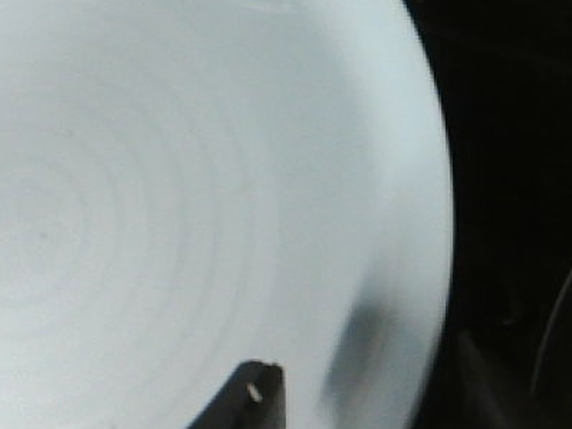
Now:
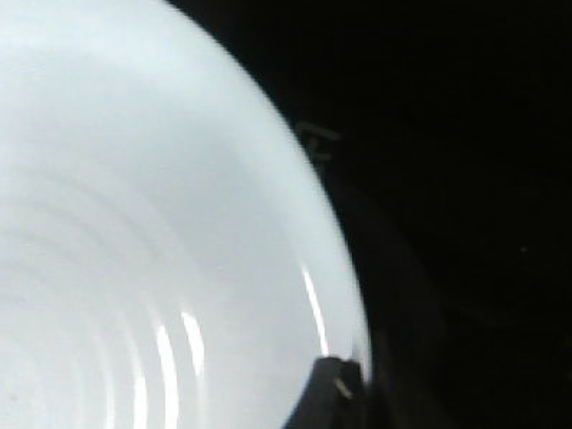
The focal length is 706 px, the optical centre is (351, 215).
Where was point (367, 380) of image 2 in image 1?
on the gripper
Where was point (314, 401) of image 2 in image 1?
on the gripper
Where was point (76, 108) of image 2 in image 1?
out of view
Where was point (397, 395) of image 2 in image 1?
on the gripper
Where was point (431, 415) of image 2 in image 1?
on the gripper
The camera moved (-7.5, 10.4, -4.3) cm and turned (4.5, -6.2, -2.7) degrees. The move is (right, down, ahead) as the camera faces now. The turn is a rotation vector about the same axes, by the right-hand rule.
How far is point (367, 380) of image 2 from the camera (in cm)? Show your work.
Match in image 1: it moves with the camera, so can't triangulate
Depth ≈ 10.4 cm
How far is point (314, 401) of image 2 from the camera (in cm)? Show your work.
Match in image 1: it moves with the camera, so can't triangulate
Depth ≈ 9.6 cm
